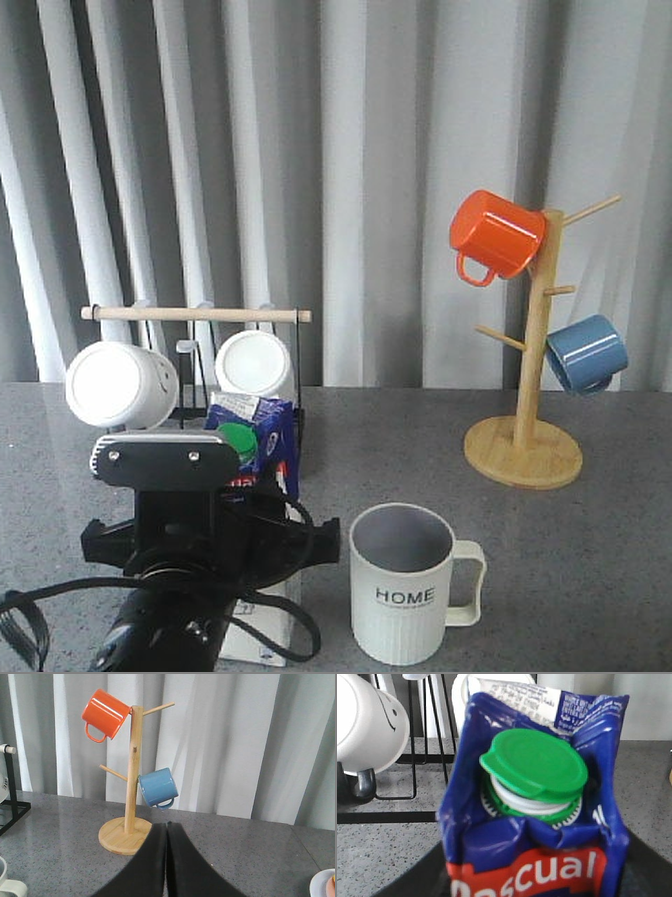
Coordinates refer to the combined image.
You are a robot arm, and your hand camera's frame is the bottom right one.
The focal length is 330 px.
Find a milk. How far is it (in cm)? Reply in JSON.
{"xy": [532, 825], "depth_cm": 7.9}
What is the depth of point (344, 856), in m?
0.309
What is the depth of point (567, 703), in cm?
10.5
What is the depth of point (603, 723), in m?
0.097
